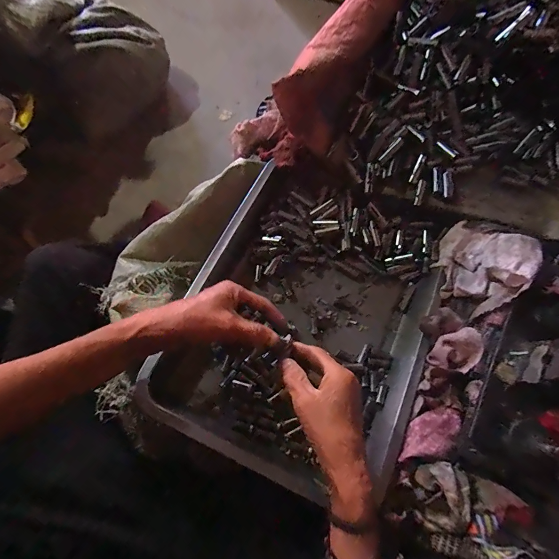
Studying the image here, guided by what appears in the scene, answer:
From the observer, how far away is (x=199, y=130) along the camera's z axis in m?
1.13

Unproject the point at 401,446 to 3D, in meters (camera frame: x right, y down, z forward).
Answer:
(0.129, 0.176, 0.361)

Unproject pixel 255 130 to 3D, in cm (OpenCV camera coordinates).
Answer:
(-3.5, -21.3, 48.8)

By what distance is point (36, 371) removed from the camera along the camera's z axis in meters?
0.29

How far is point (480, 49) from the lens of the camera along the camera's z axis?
42.9 cm

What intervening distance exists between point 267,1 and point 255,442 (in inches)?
64.44

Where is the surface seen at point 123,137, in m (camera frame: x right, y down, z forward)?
(-0.477, -0.437, 1.052)

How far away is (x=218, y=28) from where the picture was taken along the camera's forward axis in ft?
4.58

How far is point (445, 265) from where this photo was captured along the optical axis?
44.5cm

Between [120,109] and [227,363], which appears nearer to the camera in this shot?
[227,363]

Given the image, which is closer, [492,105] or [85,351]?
[85,351]

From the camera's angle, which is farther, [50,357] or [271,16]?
[271,16]

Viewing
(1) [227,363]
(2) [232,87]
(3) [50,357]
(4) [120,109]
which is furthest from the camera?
(2) [232,87]

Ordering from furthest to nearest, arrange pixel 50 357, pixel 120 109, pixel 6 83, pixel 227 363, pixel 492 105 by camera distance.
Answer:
pixel 120 109 > pixel 6 83 > pixel 492 105 > pixel 227 363 > pixel 50 357

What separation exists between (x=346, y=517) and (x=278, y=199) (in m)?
0.37

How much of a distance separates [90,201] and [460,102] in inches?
39.47

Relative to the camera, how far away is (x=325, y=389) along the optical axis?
0.985 feet

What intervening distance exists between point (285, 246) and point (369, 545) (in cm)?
33.0

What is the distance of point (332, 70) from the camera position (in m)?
0.41

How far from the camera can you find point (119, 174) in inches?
41.97

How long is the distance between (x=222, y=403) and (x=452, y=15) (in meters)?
0.55

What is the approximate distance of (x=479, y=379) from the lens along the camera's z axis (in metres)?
0.37

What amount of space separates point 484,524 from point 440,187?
37.1 centimetres
